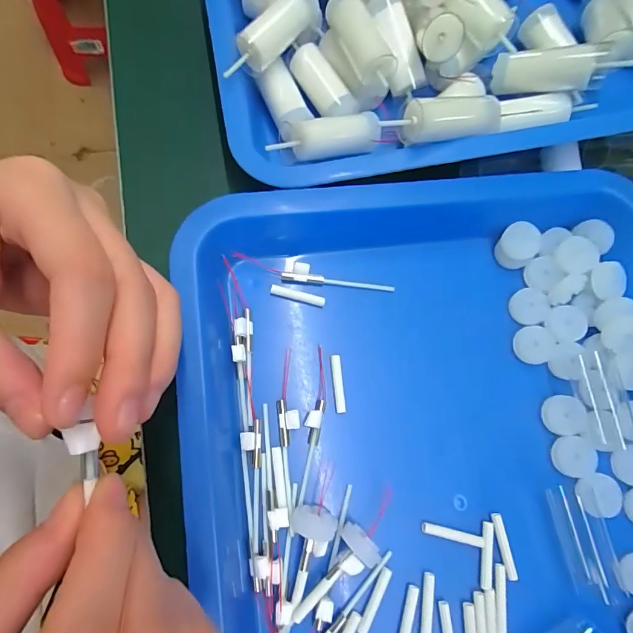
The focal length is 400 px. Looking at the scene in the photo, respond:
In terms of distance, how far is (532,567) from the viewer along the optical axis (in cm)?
19.3

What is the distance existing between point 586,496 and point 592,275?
119mm

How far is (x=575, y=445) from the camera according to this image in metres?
0.209

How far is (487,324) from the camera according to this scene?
231mm

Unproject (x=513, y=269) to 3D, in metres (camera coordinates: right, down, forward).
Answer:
(0.115, -0.027, 0.240)

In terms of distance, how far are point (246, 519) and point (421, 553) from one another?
0.087m

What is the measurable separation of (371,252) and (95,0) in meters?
1.442

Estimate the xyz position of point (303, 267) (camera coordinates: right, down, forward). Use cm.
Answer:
(-0.7, -2.7, 21.9)

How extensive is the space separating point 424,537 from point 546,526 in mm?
63

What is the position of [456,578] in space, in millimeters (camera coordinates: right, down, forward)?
(68, 129, 191)

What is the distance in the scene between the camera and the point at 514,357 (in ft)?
0.742

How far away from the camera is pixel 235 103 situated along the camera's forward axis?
0.741ft

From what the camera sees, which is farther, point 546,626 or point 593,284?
point 593,284

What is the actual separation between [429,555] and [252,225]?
0.187 meters

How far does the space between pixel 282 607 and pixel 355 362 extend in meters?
0.121

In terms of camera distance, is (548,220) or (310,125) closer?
(310,125)

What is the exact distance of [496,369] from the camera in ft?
0.737

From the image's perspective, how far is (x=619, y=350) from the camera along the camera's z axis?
0.723ft

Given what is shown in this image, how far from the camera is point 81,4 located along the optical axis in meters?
1.168

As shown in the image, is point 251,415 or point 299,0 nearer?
point 251,415

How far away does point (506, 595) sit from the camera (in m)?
0.189
